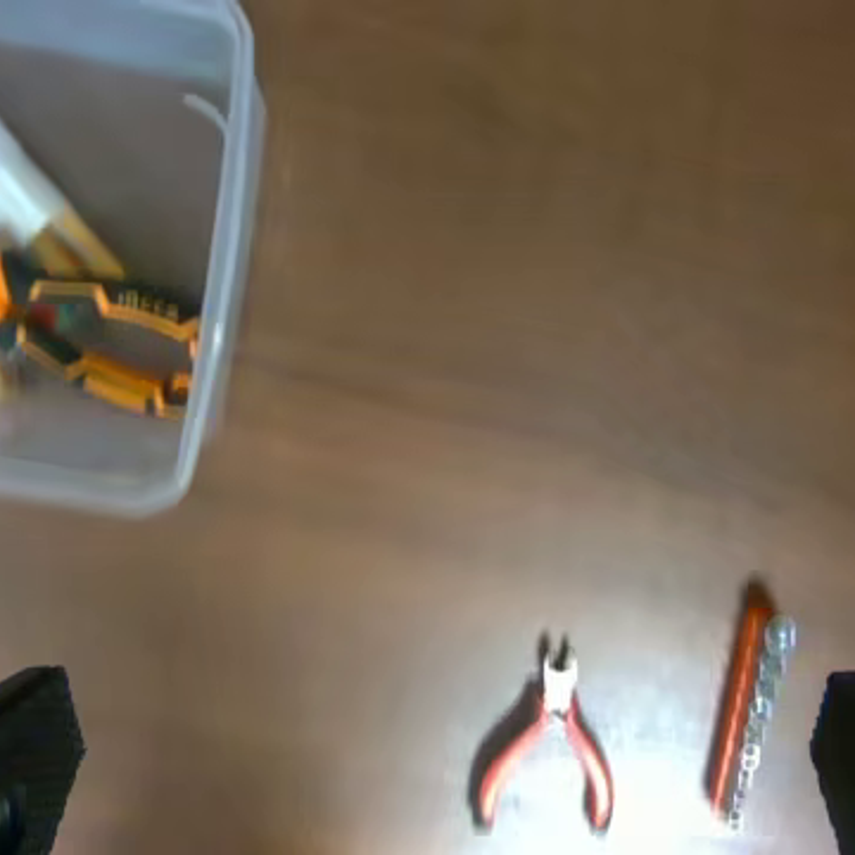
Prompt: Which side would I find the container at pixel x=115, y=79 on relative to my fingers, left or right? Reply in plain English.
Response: Relative to my fingers, the container at pixel x=115, y=79 is on my left.

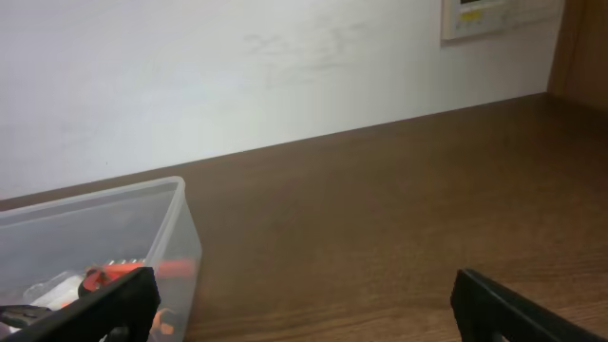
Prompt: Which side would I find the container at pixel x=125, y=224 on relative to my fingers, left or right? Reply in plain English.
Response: Relative to my fingers, the container at pixel x=125, y=224 is on my left.

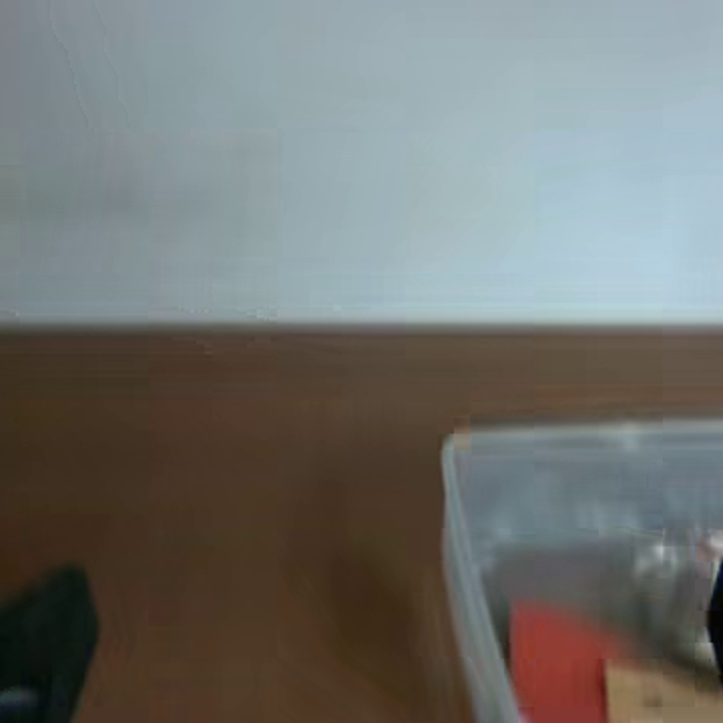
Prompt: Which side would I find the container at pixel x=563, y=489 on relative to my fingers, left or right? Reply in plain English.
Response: Relative to my fingers, the container at pixel x=563, y=489 is on my right.

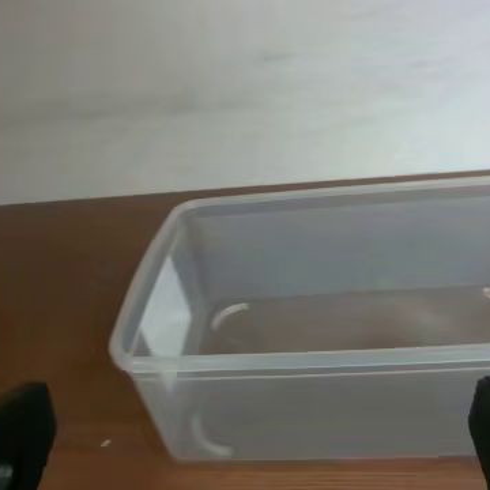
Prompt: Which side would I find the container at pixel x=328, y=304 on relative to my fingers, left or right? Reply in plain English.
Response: Relative to my fingers, the container at pixel x=328, y=304 is on my right.

